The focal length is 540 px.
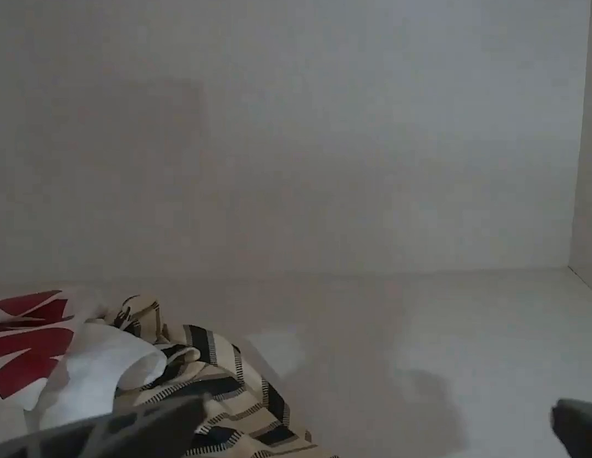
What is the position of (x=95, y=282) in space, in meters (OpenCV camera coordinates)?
(-0.278, 0.072, 0.757)

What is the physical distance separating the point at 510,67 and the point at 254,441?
1.726 feet

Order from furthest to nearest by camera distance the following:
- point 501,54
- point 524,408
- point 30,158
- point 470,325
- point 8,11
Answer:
point 30,158 → point 8,11 → point 501,54 → point 470,325 → point 524,408

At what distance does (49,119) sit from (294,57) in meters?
0.32

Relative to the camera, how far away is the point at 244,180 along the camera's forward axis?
0.70 meters

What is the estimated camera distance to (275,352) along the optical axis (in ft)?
1.76

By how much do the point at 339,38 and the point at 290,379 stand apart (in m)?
0.40

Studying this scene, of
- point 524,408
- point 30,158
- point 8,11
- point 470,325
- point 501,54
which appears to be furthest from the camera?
point 30,158

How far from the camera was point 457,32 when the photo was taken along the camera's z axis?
615 mm

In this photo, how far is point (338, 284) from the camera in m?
0.69

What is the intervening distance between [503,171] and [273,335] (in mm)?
356

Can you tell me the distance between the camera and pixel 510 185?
0.66 m

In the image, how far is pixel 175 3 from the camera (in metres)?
0.65

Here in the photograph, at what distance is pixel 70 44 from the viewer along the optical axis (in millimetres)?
675

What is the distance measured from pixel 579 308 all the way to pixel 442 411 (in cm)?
26.2

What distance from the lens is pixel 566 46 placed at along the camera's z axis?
1.974ft

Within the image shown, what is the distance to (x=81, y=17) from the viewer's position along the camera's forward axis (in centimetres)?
66.4

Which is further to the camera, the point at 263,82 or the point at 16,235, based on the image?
the point at 16,235

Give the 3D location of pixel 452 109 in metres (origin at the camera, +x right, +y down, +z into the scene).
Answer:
(0.187, -0.151, 0.643)

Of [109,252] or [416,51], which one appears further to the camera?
[109,252]

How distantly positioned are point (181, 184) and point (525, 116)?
446 mm

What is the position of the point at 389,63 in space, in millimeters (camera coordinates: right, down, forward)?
(107, -201, 637)

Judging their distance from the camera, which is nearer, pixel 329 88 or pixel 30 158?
pixel 329 88
